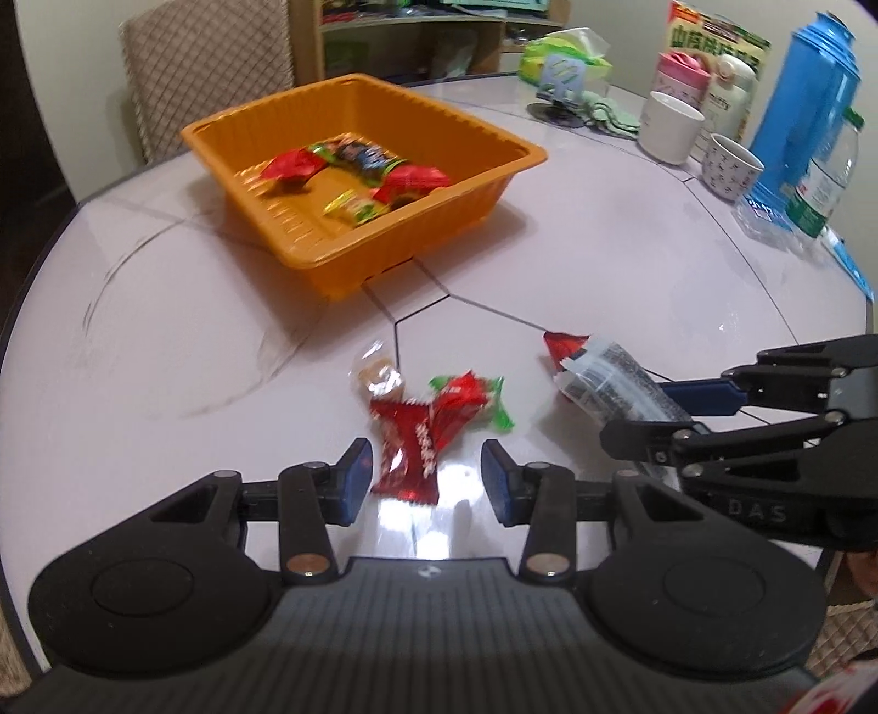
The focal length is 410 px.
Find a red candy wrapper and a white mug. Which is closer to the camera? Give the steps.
Red candy wrapper: at (410, 452), depth ≈ 19.6 cm
White mug: at (669, 122), depth ≈ 40.8 cm
Depths: 19.6 < 40.8
Answer: red candy wrapper
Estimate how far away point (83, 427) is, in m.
0.198
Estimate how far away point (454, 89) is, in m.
0.546
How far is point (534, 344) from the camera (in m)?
0.261
